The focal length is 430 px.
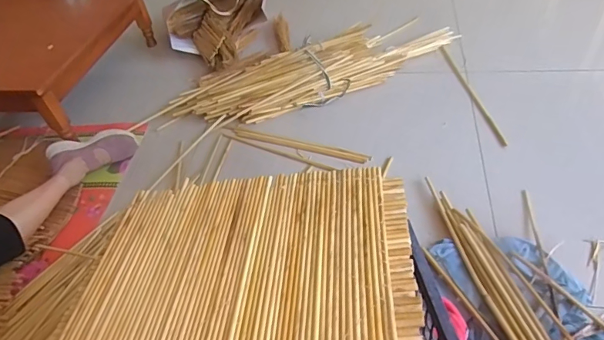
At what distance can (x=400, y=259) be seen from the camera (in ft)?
1.866

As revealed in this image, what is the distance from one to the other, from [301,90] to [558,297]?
0.864 meters

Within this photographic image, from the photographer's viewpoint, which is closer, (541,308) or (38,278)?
(541,308)

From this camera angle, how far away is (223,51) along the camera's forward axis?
1516mm

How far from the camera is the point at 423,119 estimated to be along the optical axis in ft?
4.217

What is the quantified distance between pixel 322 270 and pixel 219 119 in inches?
34.83

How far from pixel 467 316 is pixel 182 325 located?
55.0cm

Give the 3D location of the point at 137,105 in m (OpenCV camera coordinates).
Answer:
(-0.759, -0.298, 1.995)

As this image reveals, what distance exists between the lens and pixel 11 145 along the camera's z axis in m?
1.387

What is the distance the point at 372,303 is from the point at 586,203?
751 millimetres

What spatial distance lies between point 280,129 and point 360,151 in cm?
25.4

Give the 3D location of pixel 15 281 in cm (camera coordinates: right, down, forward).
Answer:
(-66.5, 25.8, 100.5)

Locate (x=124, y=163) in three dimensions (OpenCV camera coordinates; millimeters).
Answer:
(-527, -21, 1283)

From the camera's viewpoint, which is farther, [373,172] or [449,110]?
[449,110]

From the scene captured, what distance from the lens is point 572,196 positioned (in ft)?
3.331

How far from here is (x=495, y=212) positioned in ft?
3.289

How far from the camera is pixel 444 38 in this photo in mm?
1516

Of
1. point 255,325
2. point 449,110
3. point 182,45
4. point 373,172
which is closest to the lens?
point 255,325

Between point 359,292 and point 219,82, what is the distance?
3.597ft

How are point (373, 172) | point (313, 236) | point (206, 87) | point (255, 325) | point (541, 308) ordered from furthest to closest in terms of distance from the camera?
point (206, 87) → point (541, 308) → point (373, 172) → point (313, 236) → point (255, 325)

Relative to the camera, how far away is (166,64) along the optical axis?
1.953 m

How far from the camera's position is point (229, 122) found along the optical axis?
134.3cm
